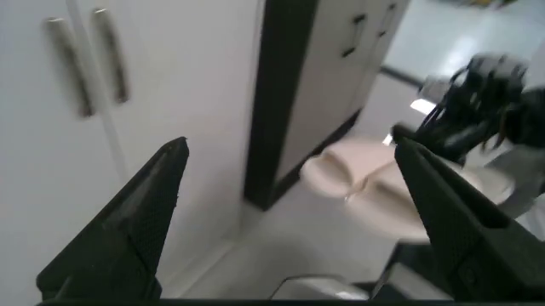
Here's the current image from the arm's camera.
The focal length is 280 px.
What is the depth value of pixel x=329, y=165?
Approx. 0.374m.
